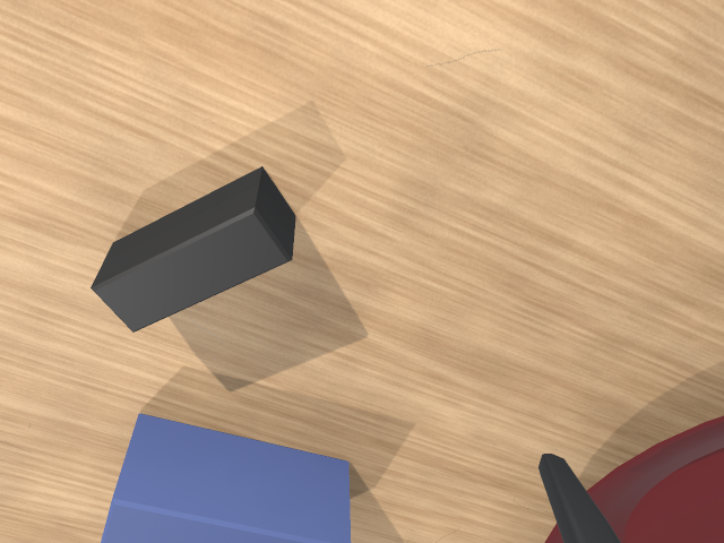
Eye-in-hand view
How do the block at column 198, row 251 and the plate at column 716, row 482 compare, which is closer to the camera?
the block
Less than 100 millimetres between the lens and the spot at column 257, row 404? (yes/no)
no
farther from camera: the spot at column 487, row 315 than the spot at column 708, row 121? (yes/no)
yes
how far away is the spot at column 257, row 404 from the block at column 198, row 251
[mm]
approximately 90 millimetres
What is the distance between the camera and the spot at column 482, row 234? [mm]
approximately 202 millimetres
